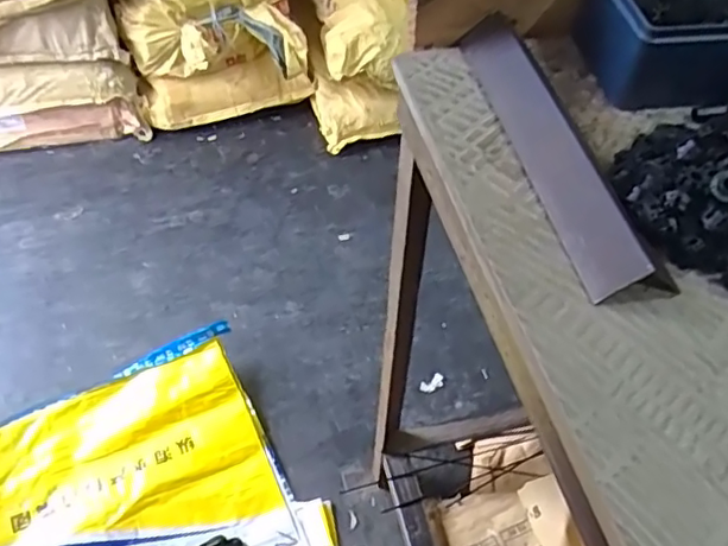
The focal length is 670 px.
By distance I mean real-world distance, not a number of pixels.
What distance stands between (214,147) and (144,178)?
192mm

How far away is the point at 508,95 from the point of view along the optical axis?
0.462 metres

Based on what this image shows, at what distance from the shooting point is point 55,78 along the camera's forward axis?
5.127ft

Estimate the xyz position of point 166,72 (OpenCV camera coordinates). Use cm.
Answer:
(-47.6, -48.4, 162.5)

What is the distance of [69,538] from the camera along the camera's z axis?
1.049 metres

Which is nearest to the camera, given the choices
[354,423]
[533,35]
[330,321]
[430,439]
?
[533,35]

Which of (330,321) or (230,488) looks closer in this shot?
(230,488)

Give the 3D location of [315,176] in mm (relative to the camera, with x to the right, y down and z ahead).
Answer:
(-118, -234, 1628)

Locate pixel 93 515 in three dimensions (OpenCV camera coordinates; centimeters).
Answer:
(-43.2, 38.7, 107.3)

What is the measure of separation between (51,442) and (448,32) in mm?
1005

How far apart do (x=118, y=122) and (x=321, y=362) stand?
2.824 feet

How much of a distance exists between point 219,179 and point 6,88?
528 mm

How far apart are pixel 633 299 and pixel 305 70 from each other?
1.406m

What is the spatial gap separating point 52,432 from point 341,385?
0.509 m

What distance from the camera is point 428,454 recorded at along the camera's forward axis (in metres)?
1.083

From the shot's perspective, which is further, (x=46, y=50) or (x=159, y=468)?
(x=46, y=50)

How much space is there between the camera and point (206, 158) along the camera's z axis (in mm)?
1696

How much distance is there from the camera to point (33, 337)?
1322 millimetres

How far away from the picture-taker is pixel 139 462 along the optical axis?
1.124 m

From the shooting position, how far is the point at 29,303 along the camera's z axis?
4.618 feet

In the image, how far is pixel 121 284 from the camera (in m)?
1.410

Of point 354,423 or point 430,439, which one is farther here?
point 354,423

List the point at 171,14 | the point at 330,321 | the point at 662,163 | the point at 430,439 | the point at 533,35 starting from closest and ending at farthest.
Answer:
the point at 662,163
the point at 533,35
the point at 430,439
the point at 330,321
the point at 171,14
